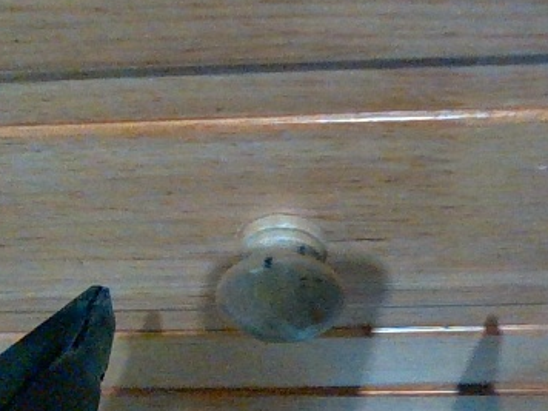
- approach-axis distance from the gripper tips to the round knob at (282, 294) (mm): 8
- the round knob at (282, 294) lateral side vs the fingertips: left
